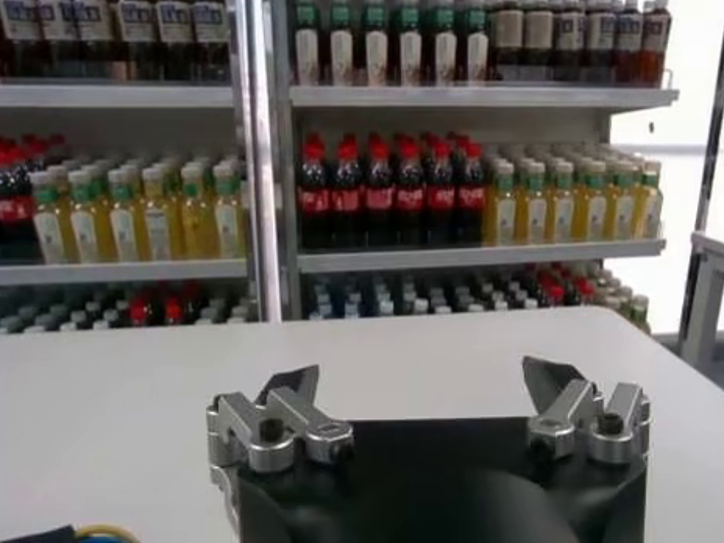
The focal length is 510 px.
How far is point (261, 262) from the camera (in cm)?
101.6
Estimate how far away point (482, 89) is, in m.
1.11
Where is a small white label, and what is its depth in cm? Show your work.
Pixel: (340, 39)
Opposite edges: (342, 30), (342, 85)
Size in the image = 85 - 30 = 55 px
Real size ≈ 11.1 cm
Distance = focal length × real size / size in the image = 510 × 11.1 / 55 = 102.9 cm
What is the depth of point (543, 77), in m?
1.17
